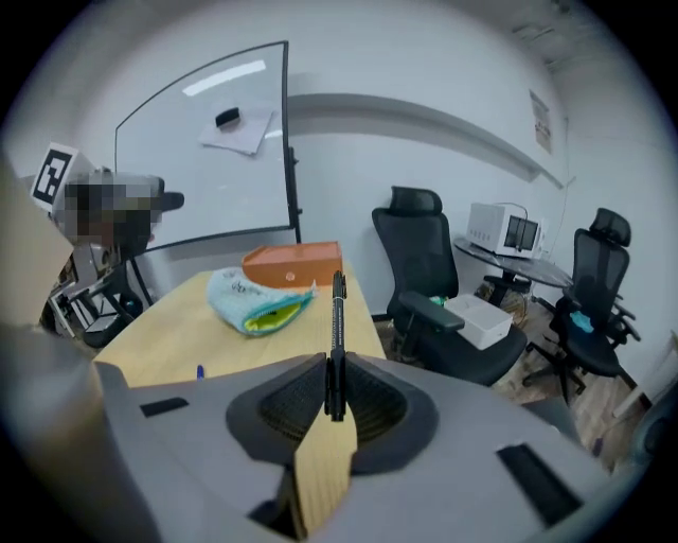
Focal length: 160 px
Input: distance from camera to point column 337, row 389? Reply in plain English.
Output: The photo places point column 337, row 389 at a depth of 95mm.
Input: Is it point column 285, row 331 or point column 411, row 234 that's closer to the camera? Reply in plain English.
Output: In this photo, of point column 285, row 331 and point column 411, row 234, the one closer to the camera is point column 285, row 331.
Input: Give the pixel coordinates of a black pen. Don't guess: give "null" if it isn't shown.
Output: column 336, row 318
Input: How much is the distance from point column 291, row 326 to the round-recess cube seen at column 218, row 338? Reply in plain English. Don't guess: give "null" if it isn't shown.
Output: null
